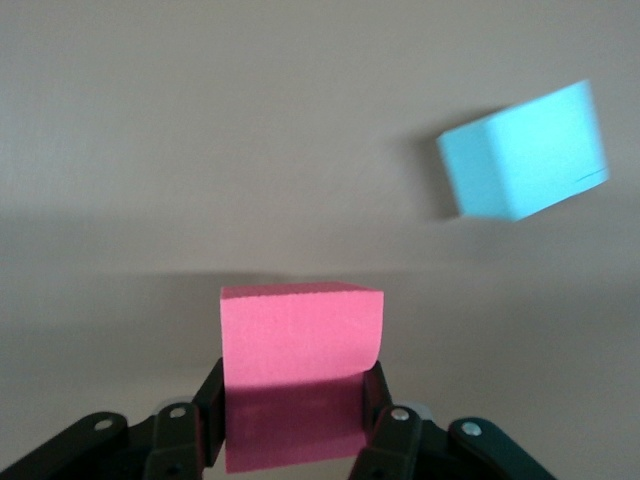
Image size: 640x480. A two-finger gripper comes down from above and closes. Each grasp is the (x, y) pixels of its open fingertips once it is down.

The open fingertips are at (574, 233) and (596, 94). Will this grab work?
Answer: No

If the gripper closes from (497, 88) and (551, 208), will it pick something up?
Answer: Yes

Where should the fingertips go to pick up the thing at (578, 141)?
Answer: [[494, 228], [533, 84]]

